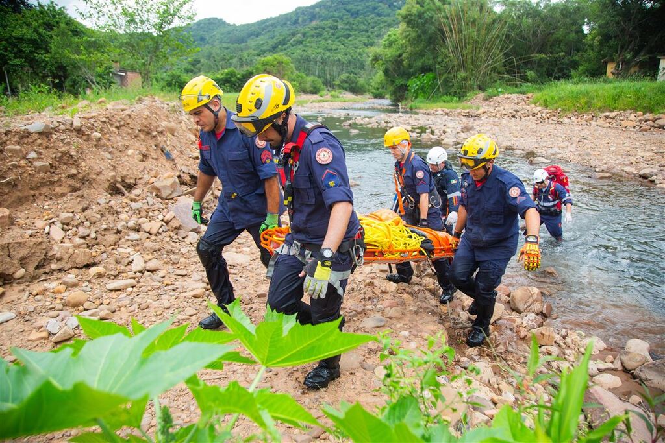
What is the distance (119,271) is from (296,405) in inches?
190

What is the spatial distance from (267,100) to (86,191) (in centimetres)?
410

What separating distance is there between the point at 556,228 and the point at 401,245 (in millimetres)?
4340

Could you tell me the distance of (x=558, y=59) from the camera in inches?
1310

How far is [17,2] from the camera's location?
20797mm

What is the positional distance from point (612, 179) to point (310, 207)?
1049 centimetres

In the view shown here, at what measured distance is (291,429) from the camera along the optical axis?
2.61 metres

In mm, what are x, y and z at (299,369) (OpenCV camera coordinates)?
(-270, 1219, 3350)

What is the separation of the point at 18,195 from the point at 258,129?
13.1ft

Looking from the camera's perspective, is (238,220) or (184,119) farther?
(184,119)

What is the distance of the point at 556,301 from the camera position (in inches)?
209

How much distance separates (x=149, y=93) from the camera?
10820 mm

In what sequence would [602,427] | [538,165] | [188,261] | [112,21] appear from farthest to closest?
[112,21] → [538,165] → [188,261] → [602,427]

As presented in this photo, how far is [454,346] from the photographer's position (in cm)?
407

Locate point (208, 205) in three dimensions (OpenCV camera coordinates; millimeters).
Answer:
(-2101, -265, 6906)

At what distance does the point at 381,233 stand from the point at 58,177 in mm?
4362

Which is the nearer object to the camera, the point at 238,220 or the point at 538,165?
the point at 238,220

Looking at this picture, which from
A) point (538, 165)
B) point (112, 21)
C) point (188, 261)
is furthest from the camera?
point (112, 21)

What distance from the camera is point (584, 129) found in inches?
634

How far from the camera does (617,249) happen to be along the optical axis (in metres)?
6.75

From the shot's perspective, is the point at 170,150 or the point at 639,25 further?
the point at 639,25

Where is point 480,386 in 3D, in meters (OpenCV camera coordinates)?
(1.18, 1.32, 3.24)

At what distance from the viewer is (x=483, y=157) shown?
3.89 metres
